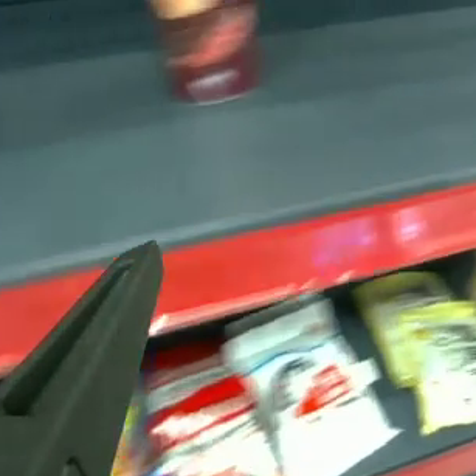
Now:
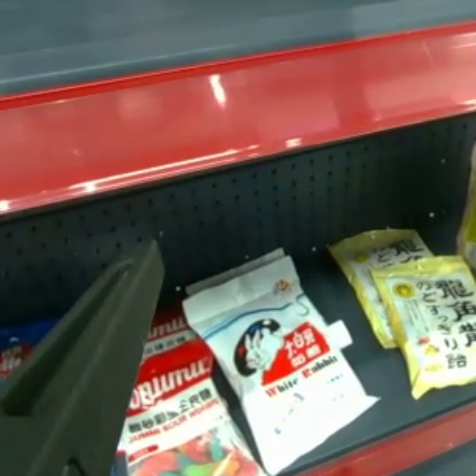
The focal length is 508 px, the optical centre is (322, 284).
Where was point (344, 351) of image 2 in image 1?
[370, 386]
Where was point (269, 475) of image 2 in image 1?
out of view
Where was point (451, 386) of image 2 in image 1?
[459, 425]
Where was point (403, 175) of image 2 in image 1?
hidden
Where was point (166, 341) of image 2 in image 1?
[208, 376]
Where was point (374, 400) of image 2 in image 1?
[395, 432]
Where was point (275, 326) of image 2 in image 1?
[304, 366]
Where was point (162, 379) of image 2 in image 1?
[206, 411]
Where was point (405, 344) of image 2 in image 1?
[420, 384]
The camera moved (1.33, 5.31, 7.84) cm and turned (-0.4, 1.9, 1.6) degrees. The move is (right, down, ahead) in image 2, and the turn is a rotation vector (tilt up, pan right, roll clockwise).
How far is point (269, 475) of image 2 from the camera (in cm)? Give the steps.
In image 1: out of view, so can't triangulate
Depth by eye ≈ 50.4 cm
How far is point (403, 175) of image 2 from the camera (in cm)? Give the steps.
In image 1: hidden, so can't triangulate
Depth by eye ≈ 69.5 cm
